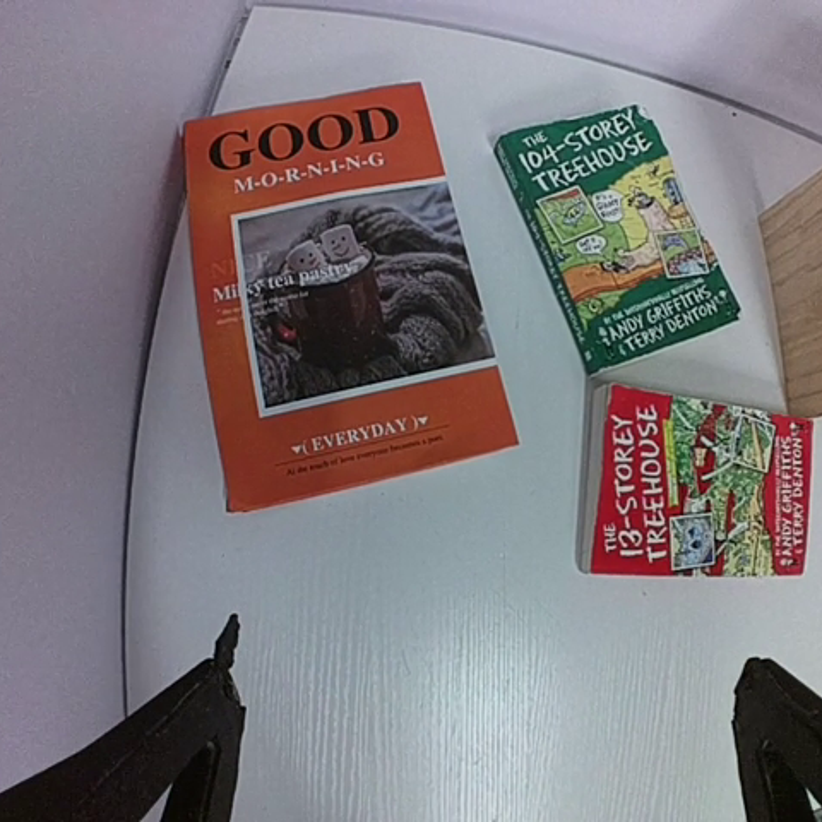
> As the camera sees it, on which side, left or right, is the orange book at (355, 375) free to be touched without a sideways swipe also catching the green book at (632, 266)? Format: JSON
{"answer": "left"}
> Taking error as where the robot ended minus where it should be, in image x increasing rightward: if it should be at the green book at (632, 266) but ended at the orange book at (355, 375), is the error positive or negative? Format: JSON
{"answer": "negative"}
